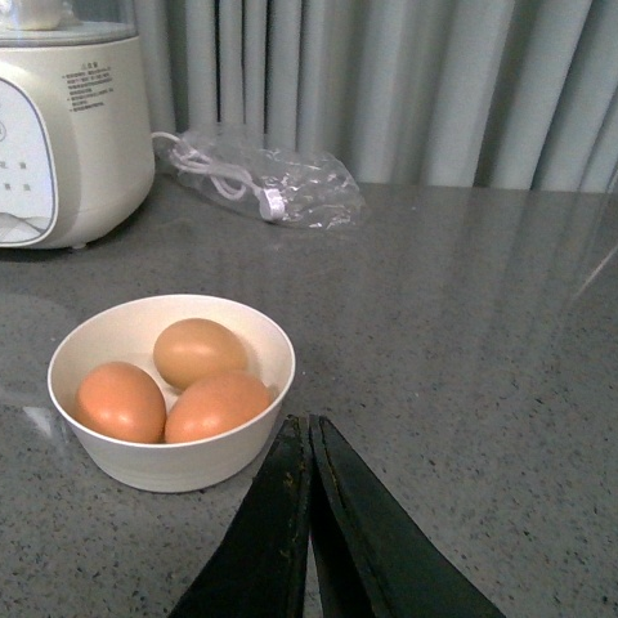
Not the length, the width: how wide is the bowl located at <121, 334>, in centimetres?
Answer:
about 11.6 cm
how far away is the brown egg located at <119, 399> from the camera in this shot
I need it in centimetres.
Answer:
about 23.4 cm
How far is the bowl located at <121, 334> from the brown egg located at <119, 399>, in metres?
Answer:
about 0.063 m
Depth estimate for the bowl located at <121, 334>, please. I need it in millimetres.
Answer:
about 289 mm
